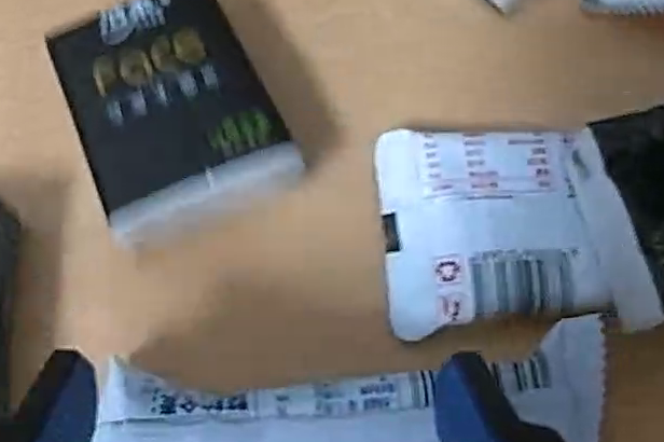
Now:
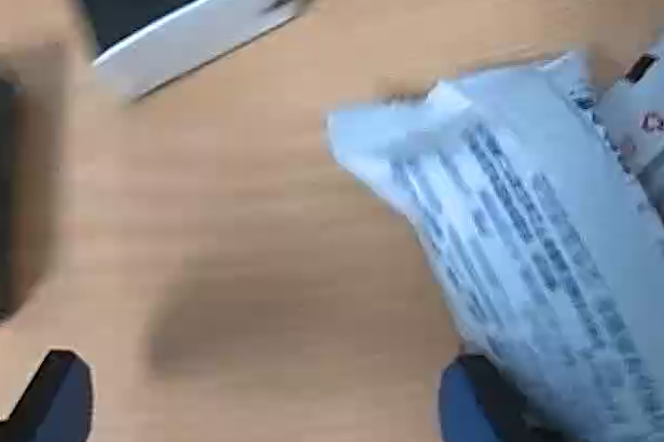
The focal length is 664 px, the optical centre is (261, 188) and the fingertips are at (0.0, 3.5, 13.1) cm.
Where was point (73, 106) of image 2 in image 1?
[76, 248]
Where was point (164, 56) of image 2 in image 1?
[175, 219]
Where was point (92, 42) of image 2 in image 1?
[100, 188]
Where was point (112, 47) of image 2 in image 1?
[125, 205]
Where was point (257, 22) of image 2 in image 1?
[264, 193]
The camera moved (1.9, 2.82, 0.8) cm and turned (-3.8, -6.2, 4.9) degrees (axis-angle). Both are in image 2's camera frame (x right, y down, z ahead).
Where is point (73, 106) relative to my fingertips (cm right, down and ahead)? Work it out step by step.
In image 1: (76, 248)
Lens distortion: small
Corrected for the turn = (76, 248) rotated by (3.8, 6.2, -4.9) degrees = (156, 215)
Disparity in y = 215 - 106 = 109 px
Pixels from centre = 215 - 188 = 27 px
Depth = (focal length · move down - pixels from centre · move ahead) / disparity = (664 · 2.82 - 27 · 0.8) / 109 = (1872.48 - 21.6) / 109 = 1850.88 / 109 = 17.0 cm
Right of the camera ≈ -5.0 cm
Down from the camera ≈ -2.2 cm
From the fingertips = (right, down, depth) - fingertips = (-5.0, -2.2, 17.0) - (0.0, 3.5, 13.1) = (-5.0, -5.7, 3.9) cm
Between the fingers? no
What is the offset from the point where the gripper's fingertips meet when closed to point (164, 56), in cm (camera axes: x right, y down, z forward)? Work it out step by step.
In image 1: (175, 219)
Lens distortion: small
Corrected for the turn = (175, 219) rotated by (3.8, 6.2, -4.9) degrees = (248, 179)
Disparity in y = 179 - 56 = 123 px
Pixels from centre = 179 - 188 = -9 px
Depth = (focal length · move down - pixels from centre · move ahead) / disparity = (664 · 2.82 - (-9) · 0.8) / 123 = (1872.48 - (-7.2)) / 123 = 1879.68 / 123 = 15.3 cm
Right of the camera = (x - centre x) · depth / focal length = (164 - 261) · 15.3 / 664 = -2.2 cm
Down from the camera = (y - centre y) · depth / focal length = (56 - 188) · 15.3 / 664 = -3.0 cm
From the fingertips = (right, down, depth) - fingertips = (-2.2, -3.0, 15.3) - (0.0, 3.5, 13.1) = (-2.2, -6.5, 2.2) cm
Between the fingers? no
